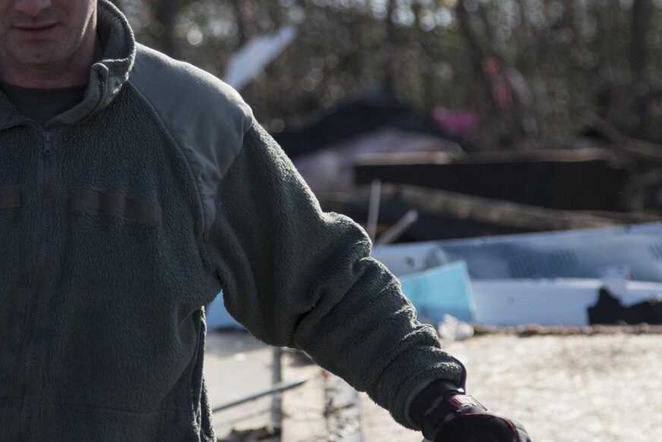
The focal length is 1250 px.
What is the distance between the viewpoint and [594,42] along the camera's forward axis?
75.2 feet

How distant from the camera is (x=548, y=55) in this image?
19.3 m

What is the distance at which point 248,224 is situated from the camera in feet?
7.04

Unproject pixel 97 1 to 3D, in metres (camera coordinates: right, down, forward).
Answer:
(-0.40, -0.38, 2.11)

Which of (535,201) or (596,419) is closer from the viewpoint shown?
(596,419)

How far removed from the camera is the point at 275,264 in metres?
2.17

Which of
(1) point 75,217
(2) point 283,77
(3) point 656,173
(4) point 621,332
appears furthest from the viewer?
(2) point 283,77

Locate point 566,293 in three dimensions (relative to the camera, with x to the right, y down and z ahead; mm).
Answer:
(1305, 404, 7108)

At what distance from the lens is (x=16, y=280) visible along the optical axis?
1899 millimetres

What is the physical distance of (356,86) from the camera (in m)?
18.5

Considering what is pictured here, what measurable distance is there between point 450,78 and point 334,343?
67.6 ft

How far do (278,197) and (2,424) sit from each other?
1.98 feet

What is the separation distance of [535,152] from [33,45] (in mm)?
10200

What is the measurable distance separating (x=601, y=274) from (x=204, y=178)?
19.1 ft

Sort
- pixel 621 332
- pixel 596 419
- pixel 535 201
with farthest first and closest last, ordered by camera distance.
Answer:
1. pixel 535 201
2. pixel 621 332
3. pixel 596 419

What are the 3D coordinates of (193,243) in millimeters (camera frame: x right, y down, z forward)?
(-226, 37, 2041)

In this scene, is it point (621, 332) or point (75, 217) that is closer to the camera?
point (75, 217)

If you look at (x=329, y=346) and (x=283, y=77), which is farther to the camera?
(x=283, y=77)

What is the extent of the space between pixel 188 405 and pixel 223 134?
17.9 inches

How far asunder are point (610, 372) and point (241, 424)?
166 centimetres

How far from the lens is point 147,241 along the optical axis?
1.97 m

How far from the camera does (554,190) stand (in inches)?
402

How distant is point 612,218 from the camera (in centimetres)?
912
